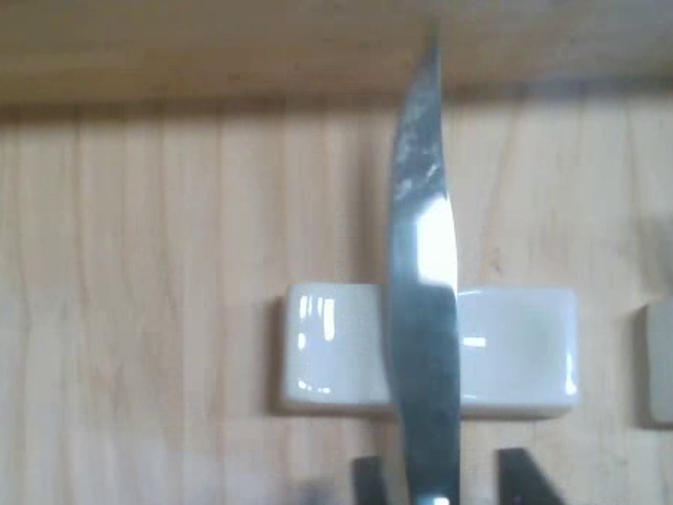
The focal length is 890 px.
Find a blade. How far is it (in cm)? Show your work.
Location: (423, 370)
Endpoints: (384, 333), (455, 331)
Size in pixels = sqrt((455 - 384)**2 + (333 - 331)**2) = 71 px
True size ~ 1.7 cm
Depth = focal length * true size / size in pixels = 890 * 1.7 / 71 = 21.3 cm
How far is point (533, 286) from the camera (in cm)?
23.9
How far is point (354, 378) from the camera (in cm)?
21.9
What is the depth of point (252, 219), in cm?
24.4
